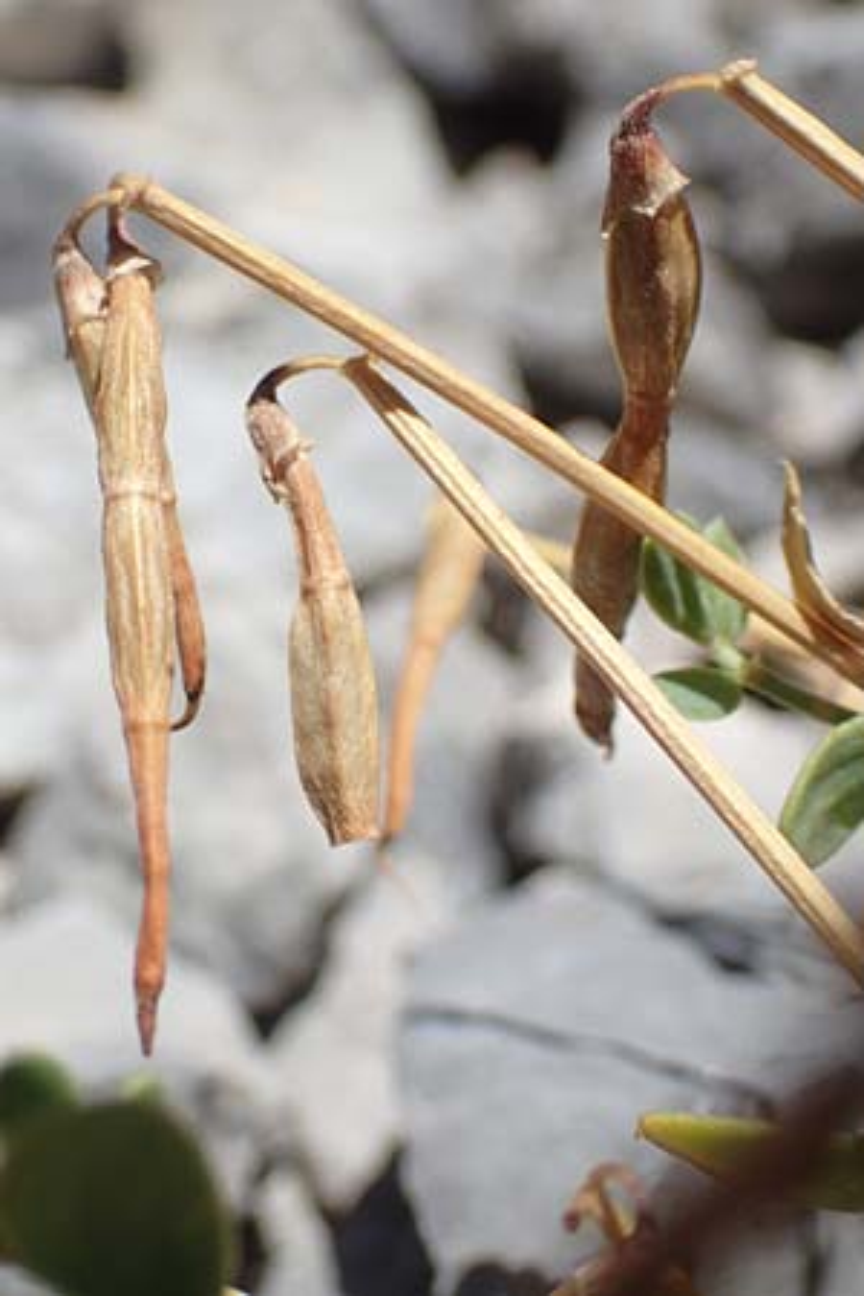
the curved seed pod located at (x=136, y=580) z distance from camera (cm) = 15
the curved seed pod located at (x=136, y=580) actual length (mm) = 29
